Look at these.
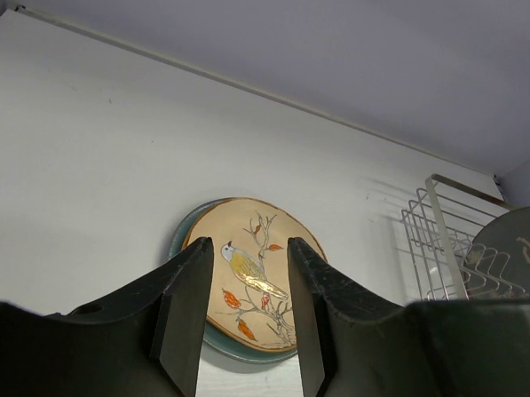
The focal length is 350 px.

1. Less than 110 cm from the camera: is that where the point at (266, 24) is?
yes
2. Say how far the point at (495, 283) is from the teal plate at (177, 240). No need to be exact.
53 cm
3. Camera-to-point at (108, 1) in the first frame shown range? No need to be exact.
57 cm
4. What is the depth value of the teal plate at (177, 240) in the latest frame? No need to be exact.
41 cm
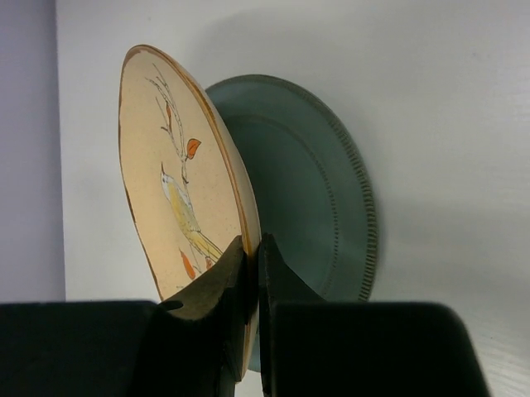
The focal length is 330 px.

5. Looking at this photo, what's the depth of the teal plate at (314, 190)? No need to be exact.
21 cm
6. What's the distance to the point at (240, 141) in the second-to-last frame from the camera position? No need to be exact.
58 cm
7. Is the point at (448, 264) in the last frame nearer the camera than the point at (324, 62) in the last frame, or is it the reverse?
the point at (448, 264) in the last frame
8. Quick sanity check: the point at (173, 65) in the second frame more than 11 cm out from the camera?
yes
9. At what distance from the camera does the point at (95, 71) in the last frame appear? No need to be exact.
42 cm
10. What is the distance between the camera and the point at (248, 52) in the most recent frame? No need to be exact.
25 cm
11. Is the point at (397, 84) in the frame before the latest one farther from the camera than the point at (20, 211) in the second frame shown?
yes
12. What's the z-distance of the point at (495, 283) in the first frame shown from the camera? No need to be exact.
58 cm
